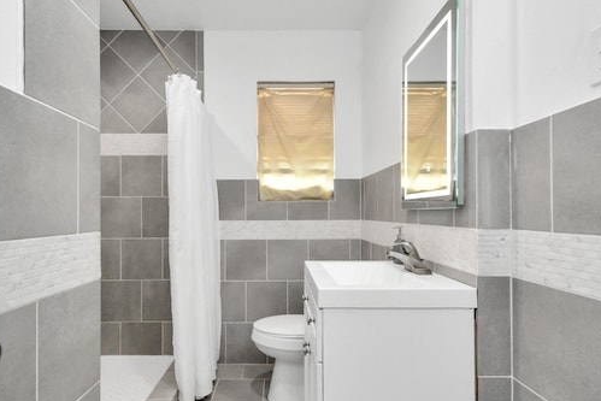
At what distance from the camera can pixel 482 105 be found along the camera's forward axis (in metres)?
1.29

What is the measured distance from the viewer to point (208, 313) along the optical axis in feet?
7.69

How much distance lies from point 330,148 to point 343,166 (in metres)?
0.17

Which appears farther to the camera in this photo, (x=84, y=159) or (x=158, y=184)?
(x=158, y=184)

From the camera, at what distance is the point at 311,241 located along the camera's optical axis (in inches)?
115

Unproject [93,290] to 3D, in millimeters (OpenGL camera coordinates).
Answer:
(-572, -249, -1051)

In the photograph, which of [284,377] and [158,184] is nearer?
[284,377]

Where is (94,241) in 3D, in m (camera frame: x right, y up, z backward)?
(-0.57, -0.11, -1.06)

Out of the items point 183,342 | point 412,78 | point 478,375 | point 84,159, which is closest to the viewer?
point 84,159

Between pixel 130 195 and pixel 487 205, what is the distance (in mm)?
2386

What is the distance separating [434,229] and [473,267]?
0.35 meters

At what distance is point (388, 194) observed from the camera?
225cm

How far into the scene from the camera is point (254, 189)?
2.90 m

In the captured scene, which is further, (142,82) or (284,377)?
(142,82)

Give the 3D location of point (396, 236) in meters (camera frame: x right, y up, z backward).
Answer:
(0.49, -0.19, -2.07)

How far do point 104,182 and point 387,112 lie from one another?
6.63 feet

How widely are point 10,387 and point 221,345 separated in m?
2.27

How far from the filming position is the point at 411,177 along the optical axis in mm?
1794

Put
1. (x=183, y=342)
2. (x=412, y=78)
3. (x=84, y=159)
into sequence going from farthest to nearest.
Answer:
(x=183, y=342) → (x=412, y=78) → (x=84, y=159)

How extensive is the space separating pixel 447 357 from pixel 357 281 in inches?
23.0

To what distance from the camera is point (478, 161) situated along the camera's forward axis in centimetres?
128

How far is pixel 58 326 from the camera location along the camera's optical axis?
2.86 feet

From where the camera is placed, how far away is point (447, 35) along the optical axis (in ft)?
4.71
